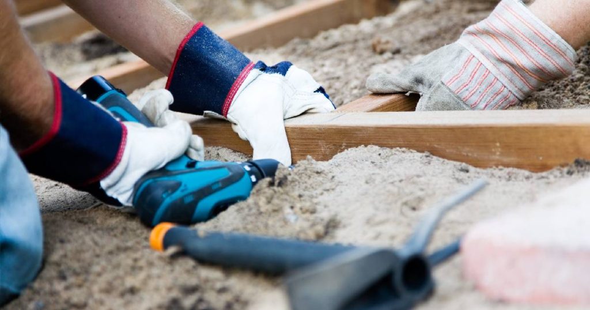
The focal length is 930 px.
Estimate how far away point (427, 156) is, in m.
0.943
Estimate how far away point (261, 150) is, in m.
1.029
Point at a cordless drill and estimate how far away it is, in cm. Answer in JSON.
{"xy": [181, 174], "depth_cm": 90.5}
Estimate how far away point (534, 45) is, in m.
1.014
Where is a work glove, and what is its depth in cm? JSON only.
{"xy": [105, 145], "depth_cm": 88.9}
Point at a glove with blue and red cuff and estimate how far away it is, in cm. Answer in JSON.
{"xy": [243, 91], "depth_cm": 104.5}
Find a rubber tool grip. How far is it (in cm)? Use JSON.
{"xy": [244, 249], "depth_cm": 76.3}
